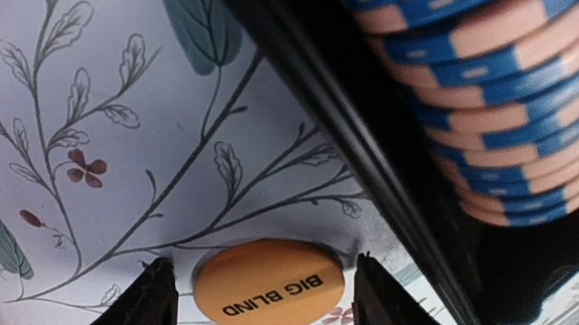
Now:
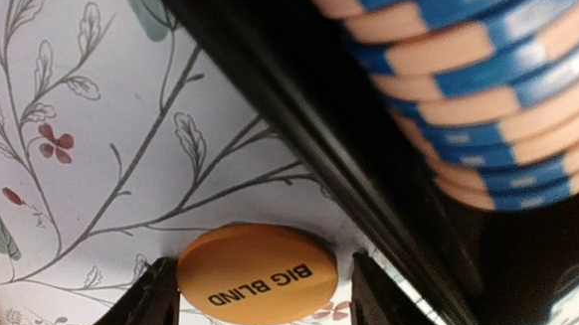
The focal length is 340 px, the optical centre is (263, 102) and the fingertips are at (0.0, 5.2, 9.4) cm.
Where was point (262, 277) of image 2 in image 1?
[276, 288]
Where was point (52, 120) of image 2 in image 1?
[84, 146]
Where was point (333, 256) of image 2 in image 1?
[342, 266]
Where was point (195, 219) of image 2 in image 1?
[223, 238]
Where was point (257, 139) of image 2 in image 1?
[291, 165]
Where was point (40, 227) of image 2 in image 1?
[59, 247]
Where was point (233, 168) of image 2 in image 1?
[266, 191]
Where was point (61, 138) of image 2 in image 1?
[92, 164]
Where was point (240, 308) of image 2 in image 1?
[253, 317]
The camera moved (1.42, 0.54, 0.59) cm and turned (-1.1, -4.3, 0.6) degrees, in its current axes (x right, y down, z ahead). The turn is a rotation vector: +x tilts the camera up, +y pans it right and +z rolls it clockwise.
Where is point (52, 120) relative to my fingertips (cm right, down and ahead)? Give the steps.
Same point in image 1: (84, 146)
Lens distortion: too large to triangulate
Estimated depth ≈ 7.4 cm
Right of the camera ≈ -5.3 cm
Down from the camera ≈ 0.5 cm
From the fingertips = (right, down, depth) − fingertips = (-5.3, 0.5, 7.4) − (0.0, 5.2, 9.4) = (-5.3, -4.7, -2.0) cm
Would the fingertips close on that exact spot? no
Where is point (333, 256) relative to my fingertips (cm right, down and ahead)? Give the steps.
Same point in image 1: (342, 266)
Lens distortion: too large to triangulate
Estimated depth ≈ 8.9 cm
Right of the camera ≈ 2.0 cm
Down from the camera ≈ 4.4 cm
From the fingertips = (right, down, depth) − fingertips = (2.0, 4.4, 8.9) − (0.0, 5.2, 9.4) = (2.0, -0.8, -0.5) cm
Would the fingertips close on that exact spot? yes
